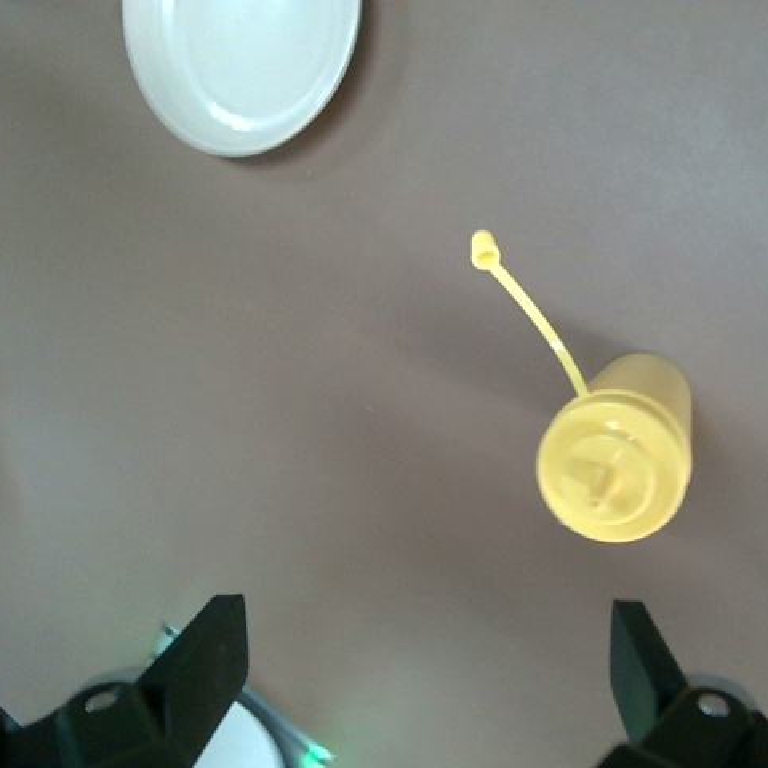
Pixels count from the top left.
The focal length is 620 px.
Pushing the cream-white plate at (242, 64) to the yellow bottle moves it, in depth from the camera, closer
Best lateral move for the gripper to clear the cream-white plate at (242, 64): right.
Moving the cream-white plate at (242, 64) over to the yellow bottle requires a horizontal shift in the frame to the right.
